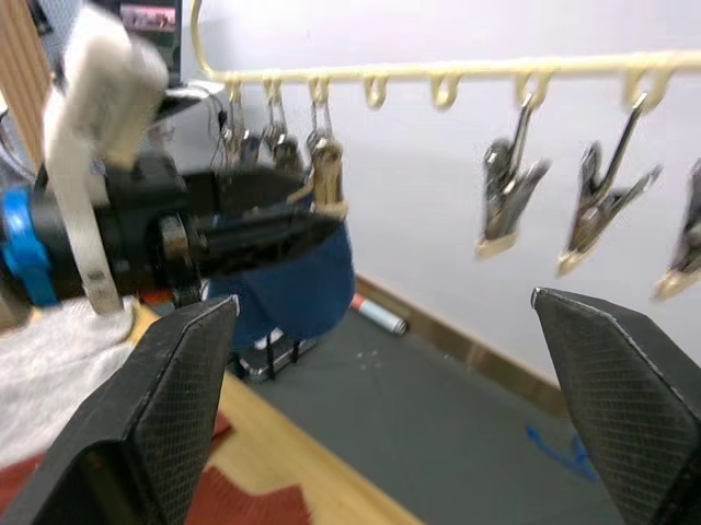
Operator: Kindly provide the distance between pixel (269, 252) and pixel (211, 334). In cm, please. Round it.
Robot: 11 cm
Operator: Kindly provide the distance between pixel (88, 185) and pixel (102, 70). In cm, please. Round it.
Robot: 4 cm
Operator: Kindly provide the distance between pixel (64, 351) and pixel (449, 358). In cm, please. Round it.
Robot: 96 cm
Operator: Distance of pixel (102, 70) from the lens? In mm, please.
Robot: 129 mm
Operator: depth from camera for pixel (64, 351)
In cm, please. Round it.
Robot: 37 cm
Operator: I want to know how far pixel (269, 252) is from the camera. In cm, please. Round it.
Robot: 20 cm
